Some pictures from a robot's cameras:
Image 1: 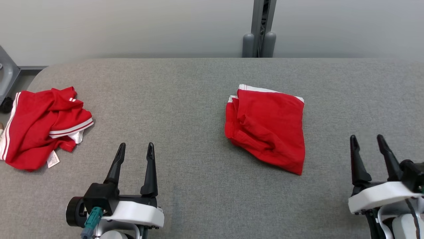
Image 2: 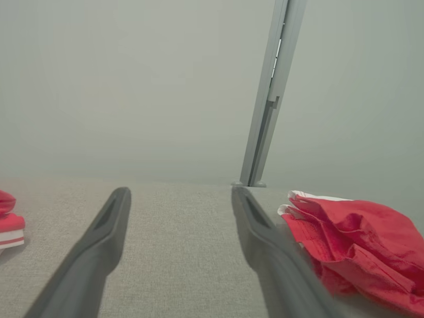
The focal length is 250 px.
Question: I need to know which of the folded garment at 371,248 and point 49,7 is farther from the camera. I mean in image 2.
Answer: Point 49,7 is the more distant one.

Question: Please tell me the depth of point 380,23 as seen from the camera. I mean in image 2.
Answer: Looks like 66.4 cm.

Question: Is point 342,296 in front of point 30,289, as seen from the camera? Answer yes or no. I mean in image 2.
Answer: No

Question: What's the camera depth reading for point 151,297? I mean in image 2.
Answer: 22.9 cm.

